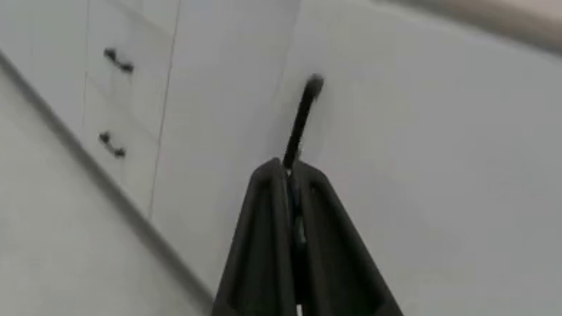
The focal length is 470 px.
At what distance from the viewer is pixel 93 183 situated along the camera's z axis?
1.223 meters

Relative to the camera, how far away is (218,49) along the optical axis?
30.92 inches

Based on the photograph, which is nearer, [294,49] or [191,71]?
[294,49]

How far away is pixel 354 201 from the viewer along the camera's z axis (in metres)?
0.631

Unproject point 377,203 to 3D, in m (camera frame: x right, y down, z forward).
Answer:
(0.123, 0.059, 0.605)

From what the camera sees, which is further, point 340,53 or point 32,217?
point 32,217

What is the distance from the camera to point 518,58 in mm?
458

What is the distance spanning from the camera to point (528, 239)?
478 millimetres

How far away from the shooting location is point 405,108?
0.555 m

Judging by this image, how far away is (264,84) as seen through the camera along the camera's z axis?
28.34 inches

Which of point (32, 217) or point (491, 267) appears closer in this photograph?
point (491, 267)

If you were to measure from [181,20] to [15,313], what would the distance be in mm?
651

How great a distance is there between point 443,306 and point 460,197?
0.139 meters

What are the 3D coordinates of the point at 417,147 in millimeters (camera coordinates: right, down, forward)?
(157, -11, 551)

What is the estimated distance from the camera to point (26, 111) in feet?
4.856

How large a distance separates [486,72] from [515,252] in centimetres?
18.6

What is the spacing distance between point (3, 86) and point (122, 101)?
0.780m
